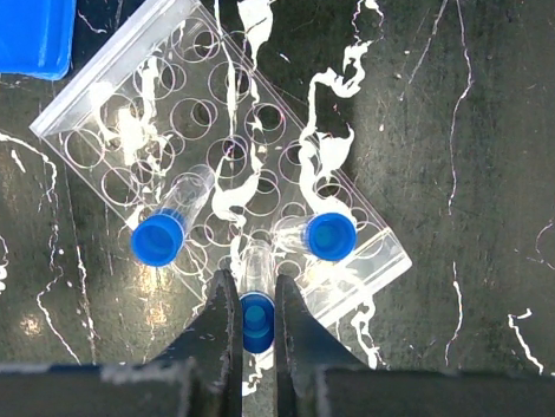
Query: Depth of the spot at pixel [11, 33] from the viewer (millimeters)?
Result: 152 mm, roughly.
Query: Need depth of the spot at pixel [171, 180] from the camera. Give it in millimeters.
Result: Its depth is about 205 mm.
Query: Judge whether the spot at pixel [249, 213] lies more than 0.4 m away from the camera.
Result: nope
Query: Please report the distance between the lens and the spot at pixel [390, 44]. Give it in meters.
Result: Maybe 0.188 m.
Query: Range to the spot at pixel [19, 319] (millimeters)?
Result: That's 229 mm.
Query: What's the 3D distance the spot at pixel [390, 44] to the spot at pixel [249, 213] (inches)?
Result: 3.6 in or so.
